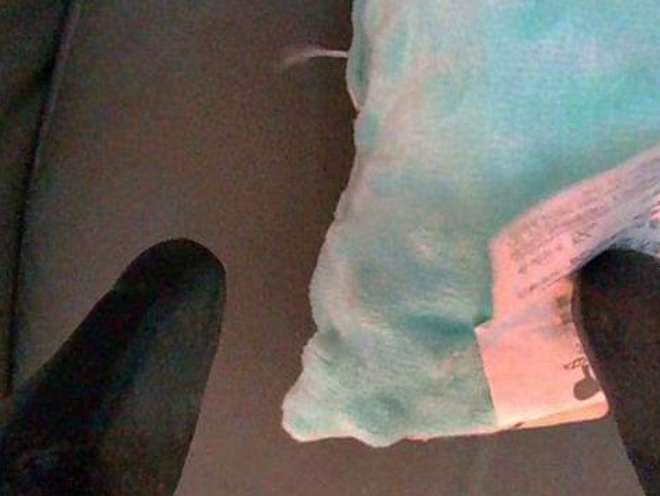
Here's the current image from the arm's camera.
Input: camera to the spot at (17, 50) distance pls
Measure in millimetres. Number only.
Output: 168
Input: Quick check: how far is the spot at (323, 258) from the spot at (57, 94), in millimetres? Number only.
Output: 116
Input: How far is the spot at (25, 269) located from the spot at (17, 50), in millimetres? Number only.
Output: 66
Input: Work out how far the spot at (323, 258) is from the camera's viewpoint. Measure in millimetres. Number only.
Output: 120
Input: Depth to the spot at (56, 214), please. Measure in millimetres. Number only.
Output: 181
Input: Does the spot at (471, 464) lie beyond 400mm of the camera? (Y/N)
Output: N.
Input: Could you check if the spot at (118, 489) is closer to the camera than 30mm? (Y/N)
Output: N.
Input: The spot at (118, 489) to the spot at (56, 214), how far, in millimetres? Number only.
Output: 137
